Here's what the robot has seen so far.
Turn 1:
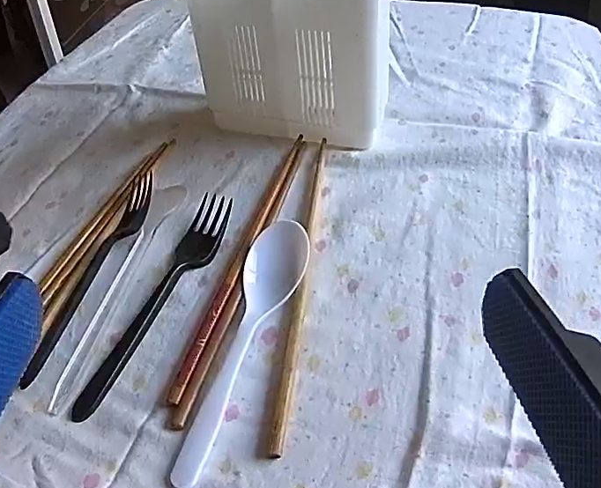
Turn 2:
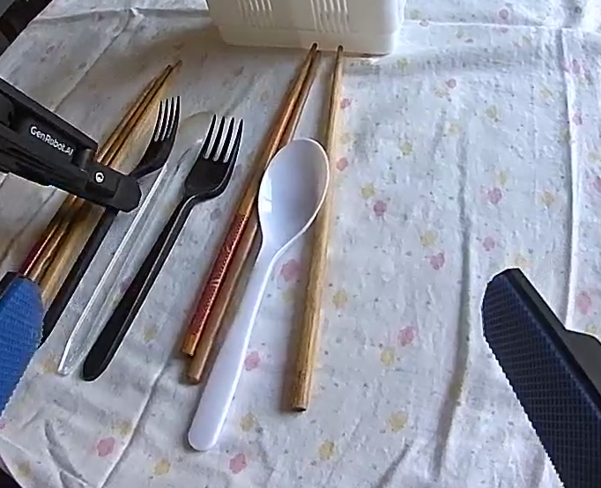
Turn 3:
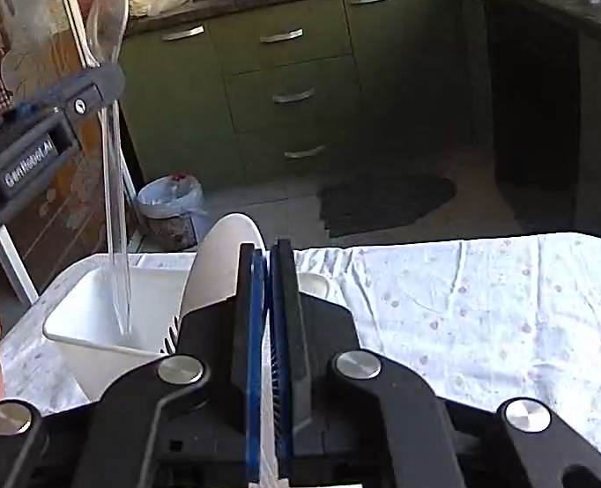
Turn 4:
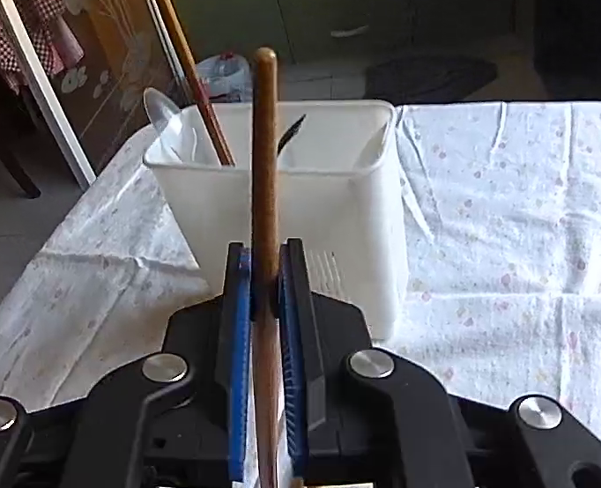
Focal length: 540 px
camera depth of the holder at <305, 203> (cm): 29
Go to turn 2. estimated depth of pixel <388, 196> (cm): 28
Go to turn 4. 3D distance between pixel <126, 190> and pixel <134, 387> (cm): 53
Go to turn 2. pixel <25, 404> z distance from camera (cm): 24
